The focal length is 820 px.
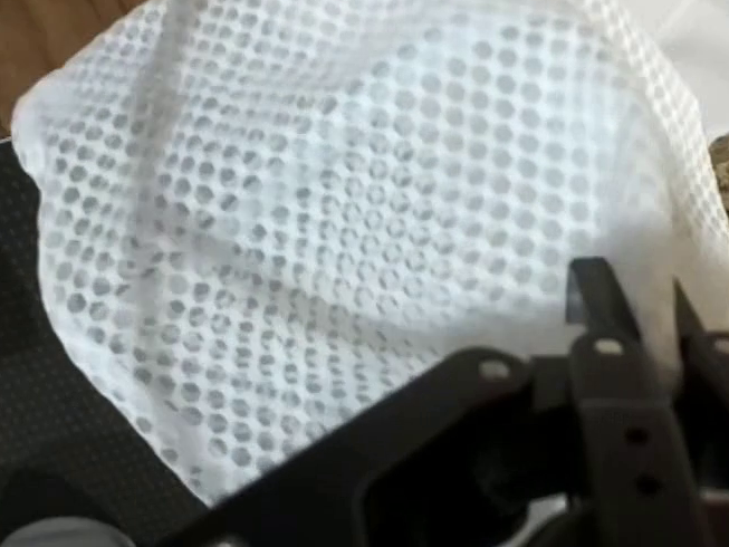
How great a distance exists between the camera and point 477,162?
0.175 meters

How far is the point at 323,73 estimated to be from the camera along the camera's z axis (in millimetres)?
188

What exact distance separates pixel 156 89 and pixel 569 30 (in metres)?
0.100

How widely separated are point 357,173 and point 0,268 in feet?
5.150

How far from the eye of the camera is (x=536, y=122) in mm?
170

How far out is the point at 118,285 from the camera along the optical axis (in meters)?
0.197

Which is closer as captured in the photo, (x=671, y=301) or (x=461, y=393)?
(x=461, y=393)

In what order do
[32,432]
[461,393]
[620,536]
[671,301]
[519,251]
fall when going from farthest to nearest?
[32,432] → [519,251] → [671,301] → [461,393] → [620,536]

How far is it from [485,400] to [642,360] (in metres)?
0.027

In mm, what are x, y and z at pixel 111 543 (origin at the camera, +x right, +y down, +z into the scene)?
(-522, 565, 1842)

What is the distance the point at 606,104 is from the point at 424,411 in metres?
0.087

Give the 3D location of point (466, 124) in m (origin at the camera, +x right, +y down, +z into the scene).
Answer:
(0.022, -0.032, 0.175)

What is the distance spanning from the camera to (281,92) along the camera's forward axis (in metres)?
0.191

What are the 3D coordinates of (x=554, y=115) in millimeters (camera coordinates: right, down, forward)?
(40, -34, 169)

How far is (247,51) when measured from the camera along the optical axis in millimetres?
197

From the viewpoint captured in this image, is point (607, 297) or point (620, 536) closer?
point (620, 536)

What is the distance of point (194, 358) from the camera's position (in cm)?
19.2

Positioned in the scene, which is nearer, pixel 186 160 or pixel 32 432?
pixel 186 160

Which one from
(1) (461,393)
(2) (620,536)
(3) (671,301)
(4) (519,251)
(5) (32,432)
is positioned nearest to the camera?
(2) (620,536)

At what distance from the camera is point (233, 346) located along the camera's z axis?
191mm

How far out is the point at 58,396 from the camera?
173.0 cm

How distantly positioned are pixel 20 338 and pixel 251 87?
161.1 cm
